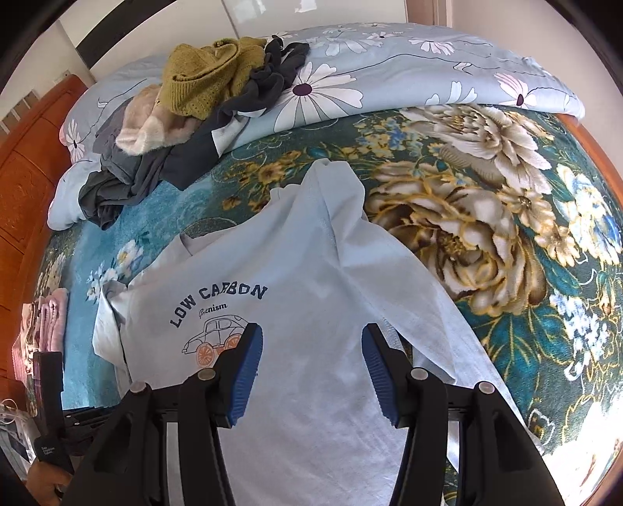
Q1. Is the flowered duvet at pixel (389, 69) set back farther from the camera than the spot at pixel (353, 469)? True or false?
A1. true

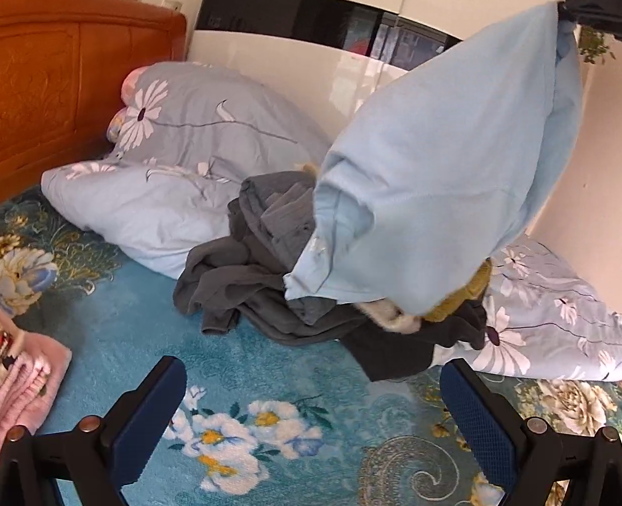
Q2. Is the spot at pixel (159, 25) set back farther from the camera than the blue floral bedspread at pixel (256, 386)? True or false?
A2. true

